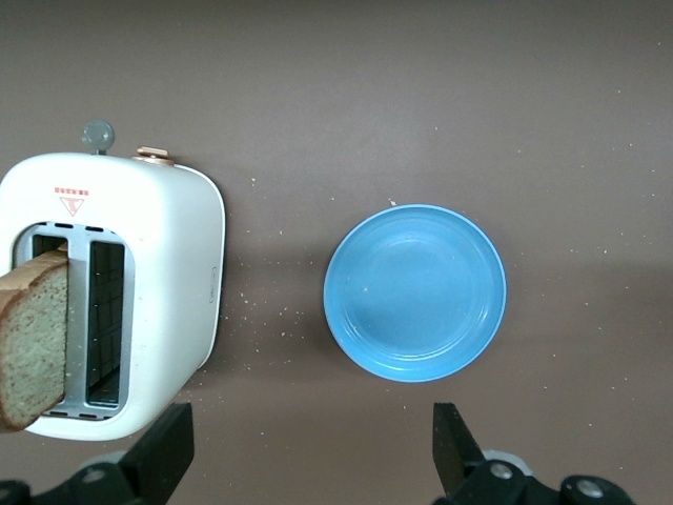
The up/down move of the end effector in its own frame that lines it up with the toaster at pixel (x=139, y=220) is 3.0 in up.
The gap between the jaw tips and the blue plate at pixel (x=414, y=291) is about 12.3 in.
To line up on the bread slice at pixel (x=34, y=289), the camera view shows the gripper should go up.
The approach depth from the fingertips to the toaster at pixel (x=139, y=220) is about 5.2 in.
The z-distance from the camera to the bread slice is 10.3 in.
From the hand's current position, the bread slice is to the left.
